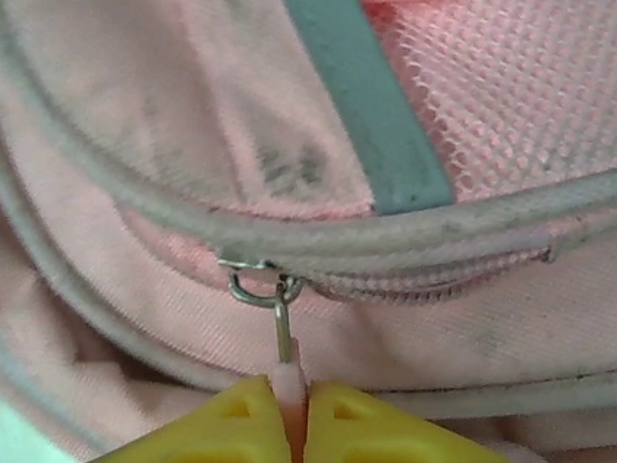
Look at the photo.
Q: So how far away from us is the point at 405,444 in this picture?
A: 7.3 cm
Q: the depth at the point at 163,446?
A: 7.2 cm
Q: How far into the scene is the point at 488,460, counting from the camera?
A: 6.9 cm
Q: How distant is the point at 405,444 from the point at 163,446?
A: 3.0 cm
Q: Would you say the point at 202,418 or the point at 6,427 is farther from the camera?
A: The point at 6,427
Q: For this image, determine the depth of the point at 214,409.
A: 8.2 cm
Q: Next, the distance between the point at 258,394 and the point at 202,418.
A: 1.0 cm
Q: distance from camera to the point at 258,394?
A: 8.6 cm
